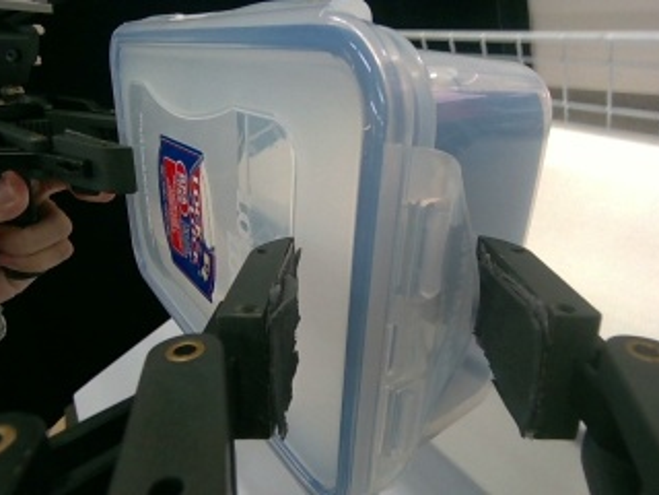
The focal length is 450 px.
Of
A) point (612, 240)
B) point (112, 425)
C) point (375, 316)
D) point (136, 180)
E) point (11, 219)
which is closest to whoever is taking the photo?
point (112, 425)

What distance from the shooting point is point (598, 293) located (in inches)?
15.09

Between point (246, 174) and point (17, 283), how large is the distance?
26.8 cm

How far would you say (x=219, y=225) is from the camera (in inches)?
6.96

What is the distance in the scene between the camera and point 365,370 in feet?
0.315

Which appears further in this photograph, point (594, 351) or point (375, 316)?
point (375, 316)

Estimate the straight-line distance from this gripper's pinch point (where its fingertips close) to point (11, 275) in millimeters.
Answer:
312

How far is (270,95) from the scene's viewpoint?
115mm

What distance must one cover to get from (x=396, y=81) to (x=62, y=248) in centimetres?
31.0

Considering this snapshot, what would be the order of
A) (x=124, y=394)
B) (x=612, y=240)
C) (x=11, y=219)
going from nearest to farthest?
(x=11, y=219) < (x=612, y=240) < (x=124, y=394)

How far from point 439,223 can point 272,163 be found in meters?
0.053

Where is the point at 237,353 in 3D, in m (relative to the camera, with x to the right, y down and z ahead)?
(-0.015, 0.017, 0.072)

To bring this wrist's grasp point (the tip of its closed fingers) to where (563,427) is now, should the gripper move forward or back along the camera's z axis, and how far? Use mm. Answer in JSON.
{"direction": "back", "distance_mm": 37}

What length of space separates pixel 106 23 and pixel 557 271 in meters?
1.009

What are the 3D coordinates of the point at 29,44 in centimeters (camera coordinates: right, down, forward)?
(-17.8, -12.1, 27.2)

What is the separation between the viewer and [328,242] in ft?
0.327

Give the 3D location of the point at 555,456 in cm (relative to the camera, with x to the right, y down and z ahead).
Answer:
(15.4, 14.3, 29.7)

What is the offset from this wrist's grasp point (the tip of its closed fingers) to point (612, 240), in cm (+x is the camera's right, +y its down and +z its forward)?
(26.5, -1.4, 31.5)

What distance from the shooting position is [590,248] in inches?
16.88

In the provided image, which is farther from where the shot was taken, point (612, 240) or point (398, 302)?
point (612, 240)

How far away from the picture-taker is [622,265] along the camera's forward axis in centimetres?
40.0

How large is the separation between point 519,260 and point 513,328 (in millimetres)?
17

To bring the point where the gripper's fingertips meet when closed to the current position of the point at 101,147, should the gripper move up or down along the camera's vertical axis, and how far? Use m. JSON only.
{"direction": "up", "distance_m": 0.054}

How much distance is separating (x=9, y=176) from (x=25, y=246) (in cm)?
5.4

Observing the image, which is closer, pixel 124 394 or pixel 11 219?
pixel 11 219

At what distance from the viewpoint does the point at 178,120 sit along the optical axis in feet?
0.634

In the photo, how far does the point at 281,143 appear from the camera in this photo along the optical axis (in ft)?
0.383
